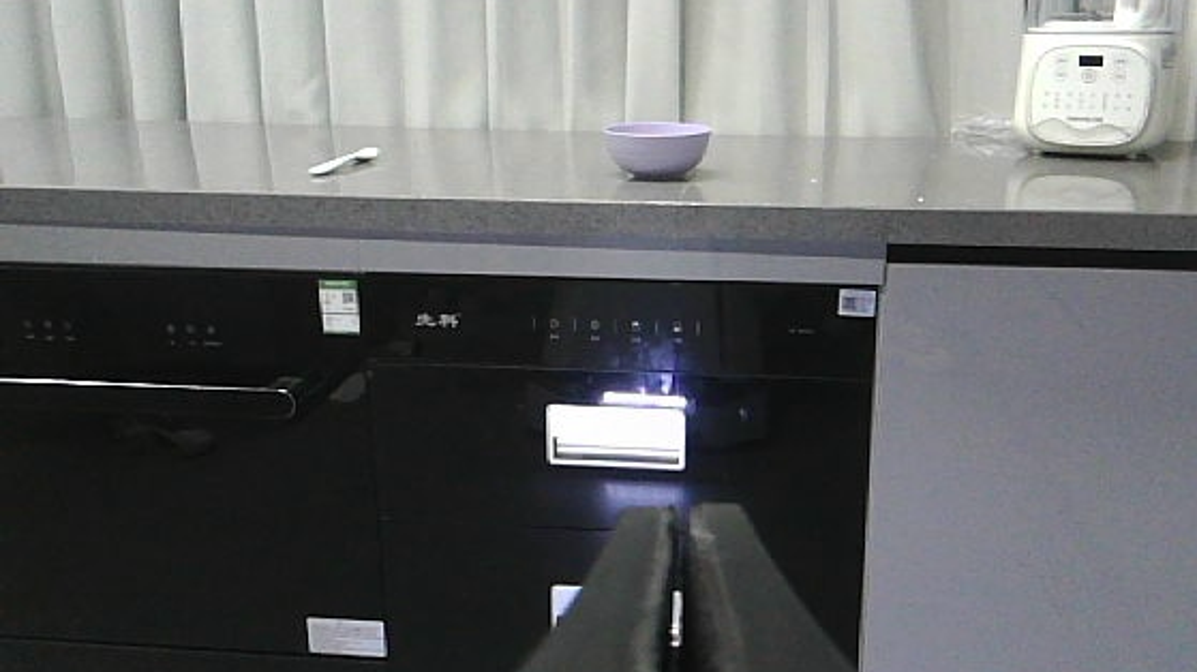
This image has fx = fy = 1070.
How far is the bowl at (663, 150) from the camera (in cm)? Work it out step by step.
Physical size ~ 11.1 cm
Endpoints: (609, 150), (703, 150)
Size in the image = 703 - 609 = 94 px
Distance = focal length * physical size / size in the image = 1070 * 11.1 / 94 = 126.4 cm
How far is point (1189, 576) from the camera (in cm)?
122.0
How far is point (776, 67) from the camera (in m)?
1.71
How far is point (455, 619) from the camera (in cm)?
133.5
